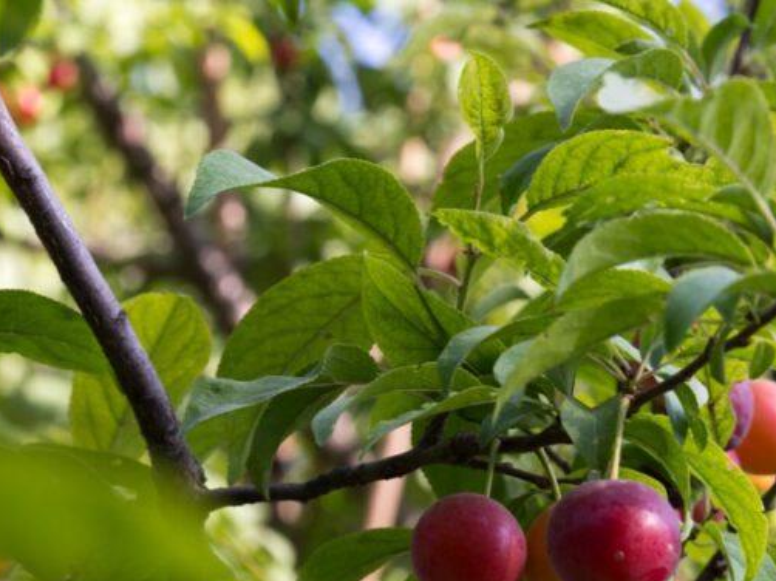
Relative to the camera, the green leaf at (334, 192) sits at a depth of 20.3 inches.
